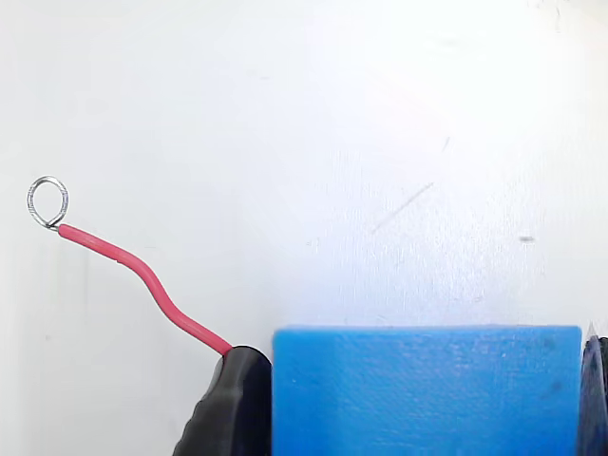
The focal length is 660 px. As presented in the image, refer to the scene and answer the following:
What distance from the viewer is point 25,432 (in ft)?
0.465

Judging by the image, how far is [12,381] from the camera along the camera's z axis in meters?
0.144

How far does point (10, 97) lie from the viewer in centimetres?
15.4
